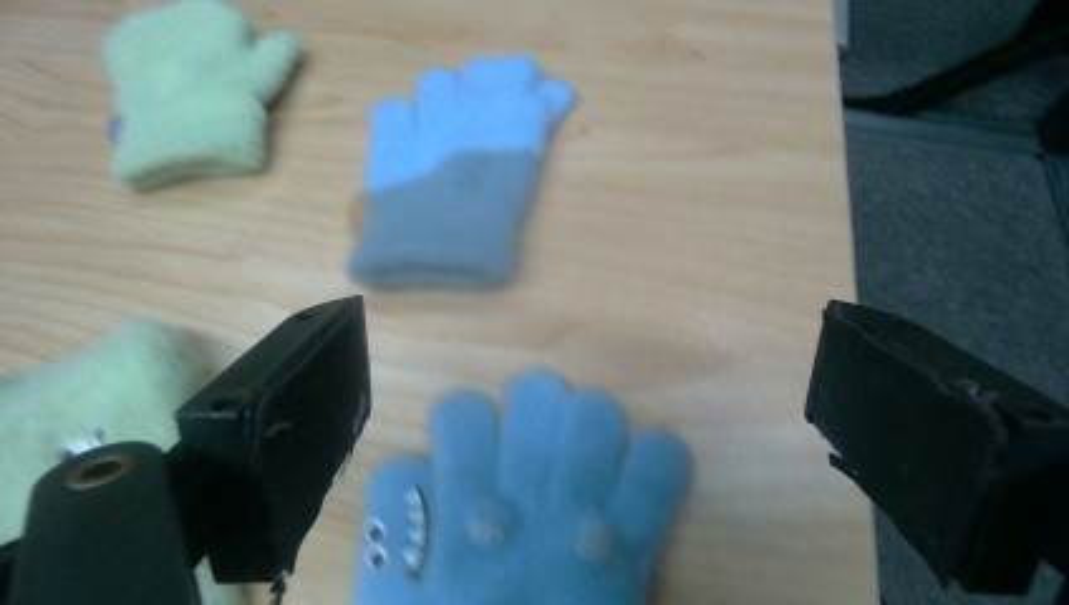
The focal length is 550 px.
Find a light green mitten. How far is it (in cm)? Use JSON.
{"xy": [197, 71], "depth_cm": 24.4}
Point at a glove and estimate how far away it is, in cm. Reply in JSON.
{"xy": [525, 520], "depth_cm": 14.7}
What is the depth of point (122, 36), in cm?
25.7
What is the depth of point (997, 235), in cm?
92.0
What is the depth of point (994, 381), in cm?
6.5
